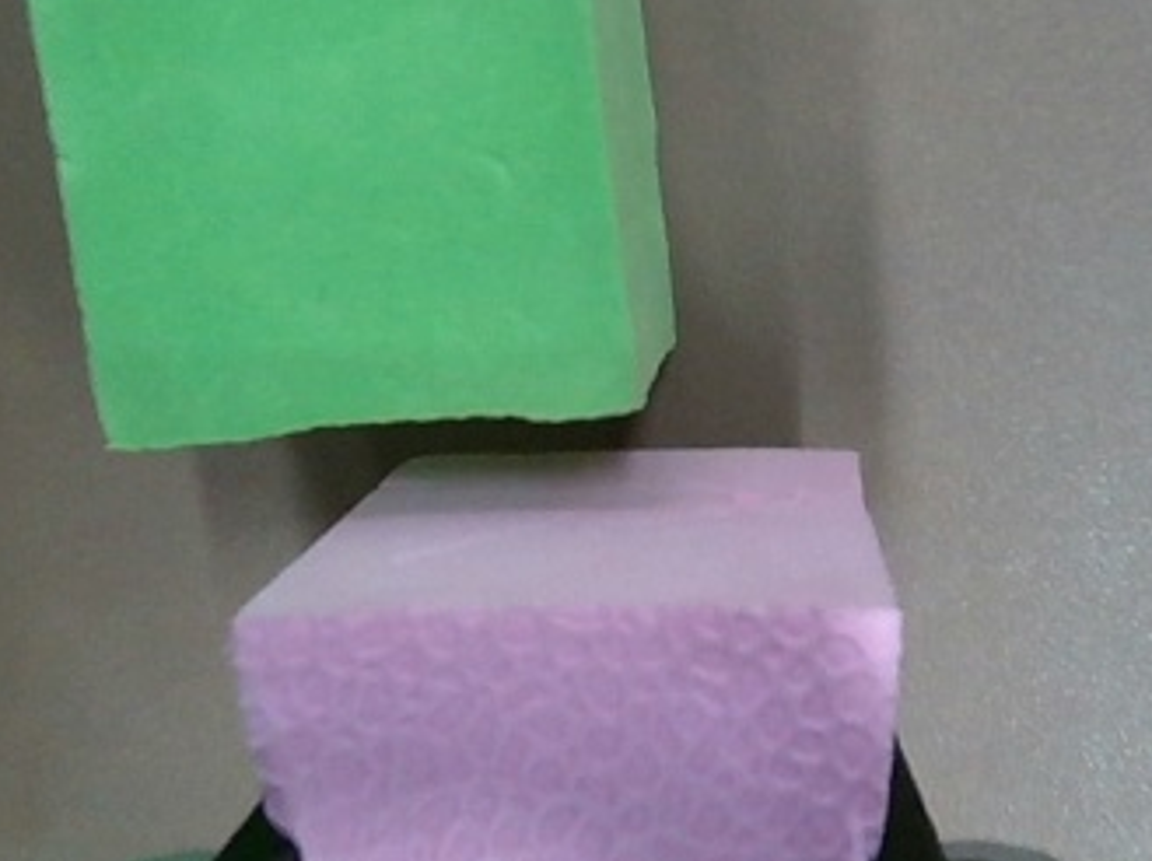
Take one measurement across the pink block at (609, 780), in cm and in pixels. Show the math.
True span: about 5.4 cm
Opposite edges: (267, 780), (884, 780)
Apparent span = 884 - 267 = 617 px
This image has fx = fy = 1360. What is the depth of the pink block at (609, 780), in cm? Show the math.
Depth = focal length * true span / apparent span = 1360 * 5.4 / 617 = 11.9 cm
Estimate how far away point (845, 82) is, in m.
0.20
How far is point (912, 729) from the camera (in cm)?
20.6
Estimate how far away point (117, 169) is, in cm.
14.4
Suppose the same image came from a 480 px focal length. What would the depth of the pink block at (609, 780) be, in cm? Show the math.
Depth = focal length * true span / apparent span = 480 * 5.4 / 617 = 4.2 cm
